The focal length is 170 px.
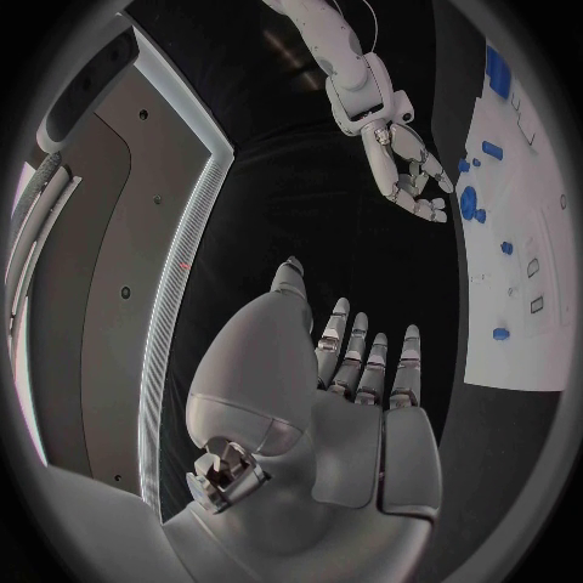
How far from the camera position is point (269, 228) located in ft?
2.988

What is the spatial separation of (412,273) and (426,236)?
16.3cm

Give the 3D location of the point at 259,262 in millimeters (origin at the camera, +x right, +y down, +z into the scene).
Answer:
(-185, -130, 875)

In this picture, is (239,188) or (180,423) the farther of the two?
(239,188)

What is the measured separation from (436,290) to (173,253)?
5.271 feet

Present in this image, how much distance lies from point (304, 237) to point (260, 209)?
0.388 meters

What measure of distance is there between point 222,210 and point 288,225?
68.3 cm

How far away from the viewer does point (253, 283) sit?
858mm

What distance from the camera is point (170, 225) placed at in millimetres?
1037

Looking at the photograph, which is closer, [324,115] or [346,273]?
[346,273]

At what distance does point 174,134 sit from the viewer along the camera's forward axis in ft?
2.911

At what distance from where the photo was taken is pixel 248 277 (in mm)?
883

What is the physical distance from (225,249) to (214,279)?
17.8cm

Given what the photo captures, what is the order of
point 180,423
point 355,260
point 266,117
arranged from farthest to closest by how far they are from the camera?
point 266,117
point 180,423
point 355,260

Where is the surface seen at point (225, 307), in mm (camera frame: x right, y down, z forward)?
(-394, 68, 908)

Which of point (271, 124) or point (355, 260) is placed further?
point (271, 124)

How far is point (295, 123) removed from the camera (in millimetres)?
1102

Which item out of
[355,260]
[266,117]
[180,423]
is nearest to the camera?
[355,260]

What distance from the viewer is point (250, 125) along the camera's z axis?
46.33 inches

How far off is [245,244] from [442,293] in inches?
39.64

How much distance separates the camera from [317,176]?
0.862 m

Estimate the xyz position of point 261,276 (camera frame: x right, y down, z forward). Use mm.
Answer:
(-165, -70, 843)

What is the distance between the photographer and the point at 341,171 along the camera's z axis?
0.800 meters
